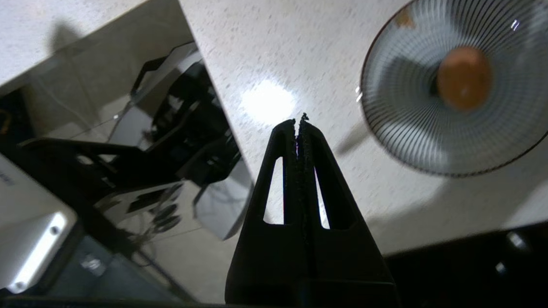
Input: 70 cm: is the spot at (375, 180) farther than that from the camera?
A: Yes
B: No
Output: B: No
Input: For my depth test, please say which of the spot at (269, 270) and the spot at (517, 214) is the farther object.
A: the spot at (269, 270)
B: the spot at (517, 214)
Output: B: the spot at (517, 214)
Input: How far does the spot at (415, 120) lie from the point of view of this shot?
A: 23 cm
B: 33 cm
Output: B: 33 cm
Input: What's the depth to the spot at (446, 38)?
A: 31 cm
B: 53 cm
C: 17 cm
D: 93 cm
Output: A: 31 cm
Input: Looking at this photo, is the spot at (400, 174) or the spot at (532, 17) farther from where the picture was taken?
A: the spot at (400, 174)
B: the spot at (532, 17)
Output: A: the spot at (400, 174)
